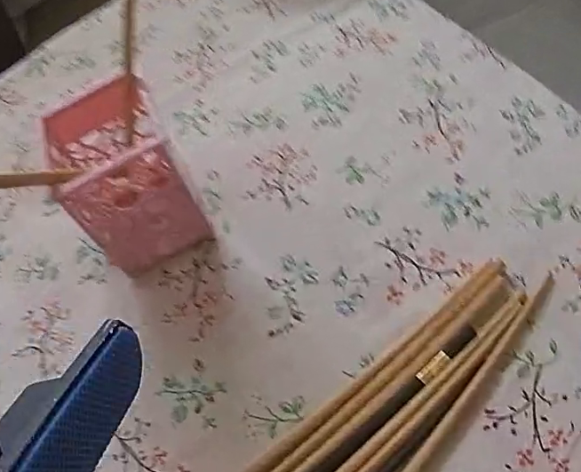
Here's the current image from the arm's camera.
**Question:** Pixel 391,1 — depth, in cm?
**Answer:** approx. 46.6 cm

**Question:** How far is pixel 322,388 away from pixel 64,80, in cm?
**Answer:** approx. 38.1 cm

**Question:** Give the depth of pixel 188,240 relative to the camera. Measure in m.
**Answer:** approx. 0.365 m

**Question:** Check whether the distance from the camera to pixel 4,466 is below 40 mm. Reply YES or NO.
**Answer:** NO

